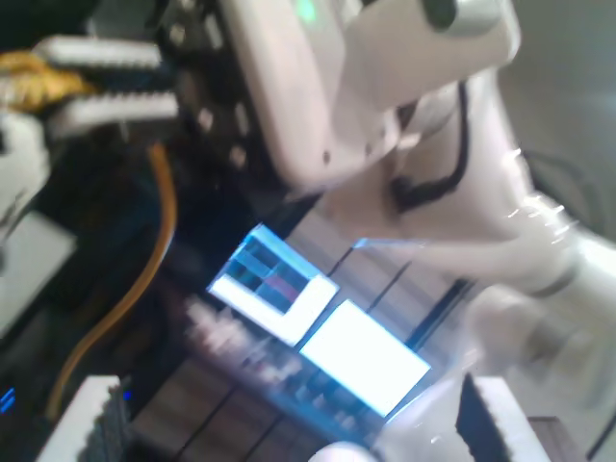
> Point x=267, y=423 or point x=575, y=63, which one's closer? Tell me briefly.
Of point x=267, y=423 and point x=575, y=63, the one nearer the lens is point x=575, y=63.
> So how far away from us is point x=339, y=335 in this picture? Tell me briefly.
Point x=339, y=335 has a depth from the camera of 8.2 ft.
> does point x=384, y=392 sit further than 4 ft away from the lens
yes
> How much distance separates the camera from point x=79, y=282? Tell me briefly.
From the viewpoint of this photo, point x=79, y=282 is 7.8 ft away.
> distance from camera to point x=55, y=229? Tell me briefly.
The camera is separated from point x=55, y=229 by 6.9 ft.
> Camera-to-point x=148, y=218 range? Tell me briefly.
Point x=148, y=218 appears at a camera distance of 8.1 ft.
